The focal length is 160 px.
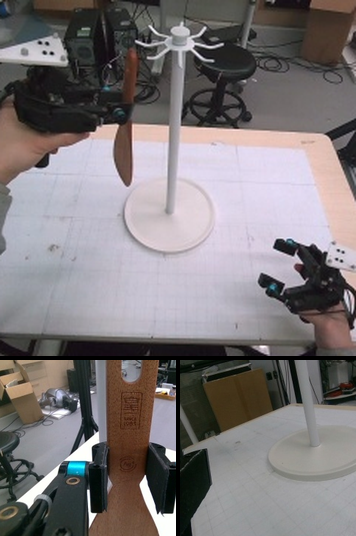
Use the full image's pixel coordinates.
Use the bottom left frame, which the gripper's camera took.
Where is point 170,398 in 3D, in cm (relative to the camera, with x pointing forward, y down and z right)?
(268.5, -90.0, 149.2)

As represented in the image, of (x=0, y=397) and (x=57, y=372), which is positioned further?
(x=57, y=372)

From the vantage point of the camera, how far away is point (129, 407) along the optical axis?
0.273 ft

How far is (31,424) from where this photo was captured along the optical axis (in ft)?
7.636

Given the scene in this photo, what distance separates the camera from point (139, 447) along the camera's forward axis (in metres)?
0.086

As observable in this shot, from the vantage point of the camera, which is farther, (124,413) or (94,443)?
(94,443)

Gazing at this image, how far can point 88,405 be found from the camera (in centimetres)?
144.3

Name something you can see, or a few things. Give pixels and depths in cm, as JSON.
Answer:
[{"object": "handle", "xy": [127, 444], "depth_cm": 8.6}]

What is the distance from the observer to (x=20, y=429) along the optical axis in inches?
87.35

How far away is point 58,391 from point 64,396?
0.108 m

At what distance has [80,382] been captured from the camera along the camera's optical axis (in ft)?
4.328

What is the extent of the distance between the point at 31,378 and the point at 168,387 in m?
2.483

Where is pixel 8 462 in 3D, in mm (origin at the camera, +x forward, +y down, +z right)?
(1297, 108, -595)

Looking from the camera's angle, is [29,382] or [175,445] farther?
[29,382]

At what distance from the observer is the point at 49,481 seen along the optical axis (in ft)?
1.939

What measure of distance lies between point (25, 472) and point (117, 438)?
1.420 metres

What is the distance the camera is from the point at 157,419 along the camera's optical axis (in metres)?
2.157

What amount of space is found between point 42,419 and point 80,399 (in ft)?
3.792
